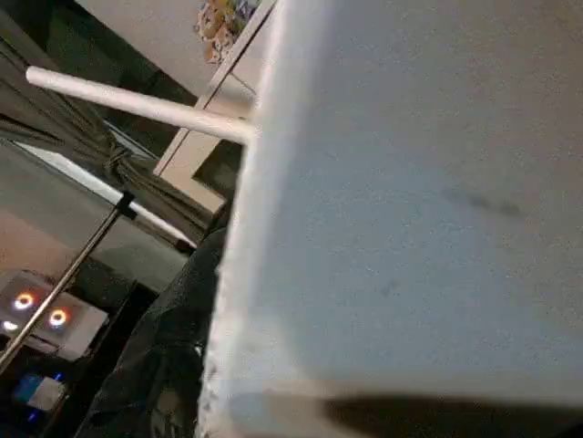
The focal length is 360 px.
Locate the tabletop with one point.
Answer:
[410, 201]

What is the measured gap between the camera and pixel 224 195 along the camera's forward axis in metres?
0.890
